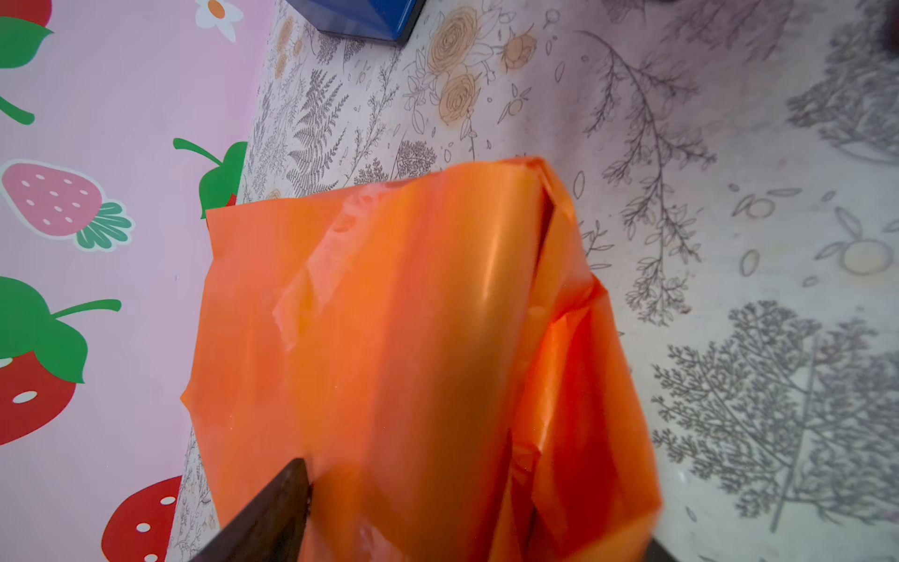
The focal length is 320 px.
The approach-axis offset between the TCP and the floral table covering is 2.3 inches.
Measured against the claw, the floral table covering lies right.
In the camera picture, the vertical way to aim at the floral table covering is up.
